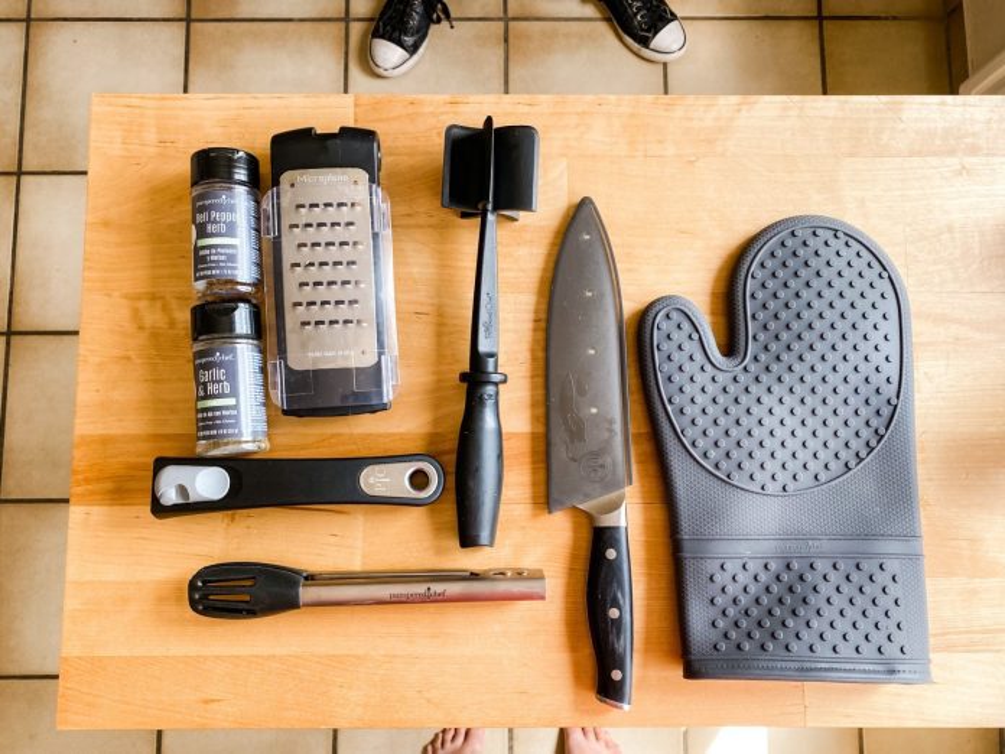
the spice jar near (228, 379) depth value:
71 cm
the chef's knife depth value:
74 cm
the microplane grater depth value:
73 cm
